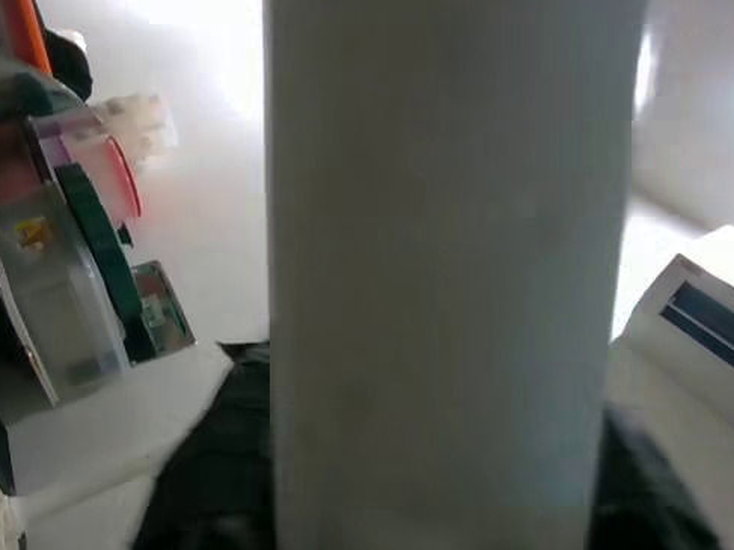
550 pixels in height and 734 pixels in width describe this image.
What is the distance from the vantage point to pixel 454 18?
59 millimetres

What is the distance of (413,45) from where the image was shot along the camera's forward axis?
5.9 cm

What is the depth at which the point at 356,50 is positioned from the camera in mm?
60

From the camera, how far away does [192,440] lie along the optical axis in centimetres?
6.7

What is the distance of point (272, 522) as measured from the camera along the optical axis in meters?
0.059

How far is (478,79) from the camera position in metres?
0.059

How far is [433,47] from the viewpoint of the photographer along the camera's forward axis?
0.194ft

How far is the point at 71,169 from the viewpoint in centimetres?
102.5

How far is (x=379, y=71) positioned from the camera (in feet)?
0.196
